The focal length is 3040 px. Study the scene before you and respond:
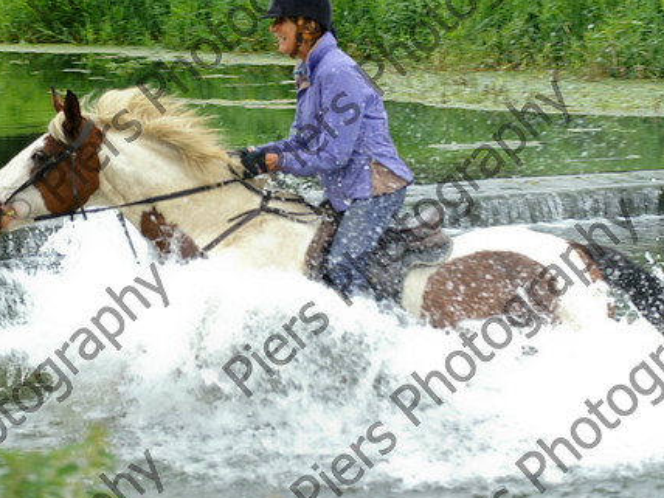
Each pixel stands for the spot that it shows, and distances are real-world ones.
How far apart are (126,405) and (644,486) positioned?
3.40m

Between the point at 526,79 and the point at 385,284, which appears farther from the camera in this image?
the point at 526,79

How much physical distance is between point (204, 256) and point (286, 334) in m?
0.64

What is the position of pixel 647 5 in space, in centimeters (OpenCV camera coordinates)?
(441, -340, 4242)

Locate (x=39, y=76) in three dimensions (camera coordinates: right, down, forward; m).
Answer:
(-4.68, -2.76, 48.61)

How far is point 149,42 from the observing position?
54649 millimetres

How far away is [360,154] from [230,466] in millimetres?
1608

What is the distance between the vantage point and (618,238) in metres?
24.4

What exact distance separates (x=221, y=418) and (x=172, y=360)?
1.22 feet

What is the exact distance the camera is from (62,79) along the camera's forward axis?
46.9 m

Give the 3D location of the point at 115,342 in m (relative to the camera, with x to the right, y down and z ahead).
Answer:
(-1.12, 0.48, 15.68)

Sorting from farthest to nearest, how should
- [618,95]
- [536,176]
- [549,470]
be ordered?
[618,95]
[536,176]
[549,470]

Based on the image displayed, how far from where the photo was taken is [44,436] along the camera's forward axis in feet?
48.4

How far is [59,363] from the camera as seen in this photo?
54.8ft

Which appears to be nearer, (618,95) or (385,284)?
(385,284)

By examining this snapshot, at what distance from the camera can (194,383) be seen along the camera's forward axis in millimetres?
14765

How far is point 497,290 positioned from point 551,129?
2098cm

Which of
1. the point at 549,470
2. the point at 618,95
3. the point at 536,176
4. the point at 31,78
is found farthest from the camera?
the point at 31,78

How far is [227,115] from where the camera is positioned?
1502 inches

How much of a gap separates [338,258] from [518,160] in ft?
55.1

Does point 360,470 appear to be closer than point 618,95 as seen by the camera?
Yes

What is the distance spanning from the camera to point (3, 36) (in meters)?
58.8

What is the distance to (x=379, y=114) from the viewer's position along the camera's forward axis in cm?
1426
